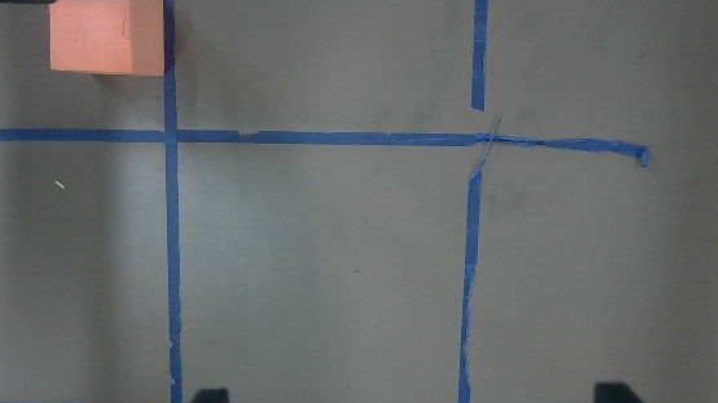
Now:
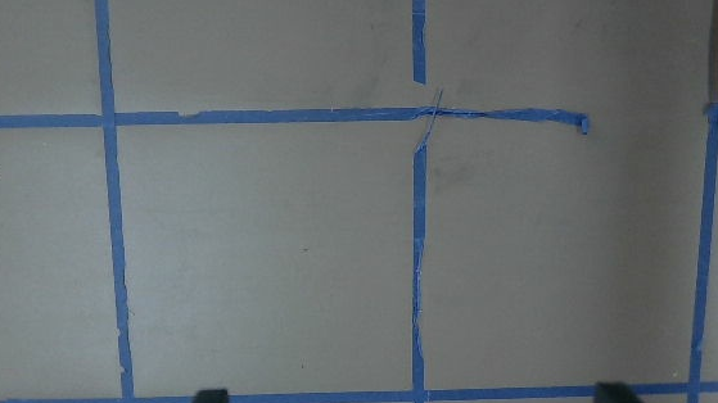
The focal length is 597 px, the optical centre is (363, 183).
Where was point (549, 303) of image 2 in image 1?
[600, 336]
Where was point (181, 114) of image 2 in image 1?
[241, 133]
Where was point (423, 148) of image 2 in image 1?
[478, 174]
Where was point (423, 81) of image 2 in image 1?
[481, 108]
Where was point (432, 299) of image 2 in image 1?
[481, 326]
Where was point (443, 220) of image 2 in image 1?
[496, 247]
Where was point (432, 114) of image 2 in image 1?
[489, 141]
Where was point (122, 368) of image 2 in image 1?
[172, 380]
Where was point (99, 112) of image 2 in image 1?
[162, 128]
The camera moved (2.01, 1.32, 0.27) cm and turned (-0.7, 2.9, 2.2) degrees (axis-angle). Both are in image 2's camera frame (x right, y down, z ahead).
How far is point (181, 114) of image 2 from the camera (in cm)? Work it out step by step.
Same point in image 1: (241, 133)
Lens distortion: small
With the camera's turn undone = (241, 133) rotated by (0.7, -2.9, -2.2) degrees = (207, 130)
Disparity in x = 207 - 181 = 26 px
Pixels from centre = 207 - 363 = -156 px
Depth = (focal length × move right - pixels from centre × move ahead) / disparity = (597 × 2.01 - (-156) × 0.27) / 26 = (1199.97 - (-42.12)) / 26 = 1242.09 / 26 = 47.8 cm
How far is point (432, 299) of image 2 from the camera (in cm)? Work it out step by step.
Same point in image 1: (481, 326)
Lens distortion: small
With the camera's turn undone = (481, 326) rotated by (0.7, -2.9, -2.2) degrees = (455, 313)
Disparity in x = 455 - 432 = 23 px
Pixels from centre = 455 - 363 = 92 px
Depth = (focal length × move right - pixels from centre × move ahead) / disparity = (597 × 2.01 - 92 × 0.27) / 23 = (1199.97 - 24.84) / 23 = 1175.13 / 23 = 51.1 cm
